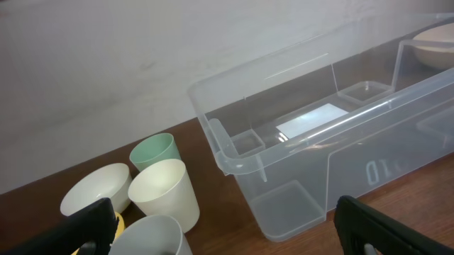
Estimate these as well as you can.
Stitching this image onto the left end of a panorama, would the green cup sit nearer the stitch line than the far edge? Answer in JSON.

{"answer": "no"}

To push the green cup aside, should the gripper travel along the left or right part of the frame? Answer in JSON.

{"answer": "left"}

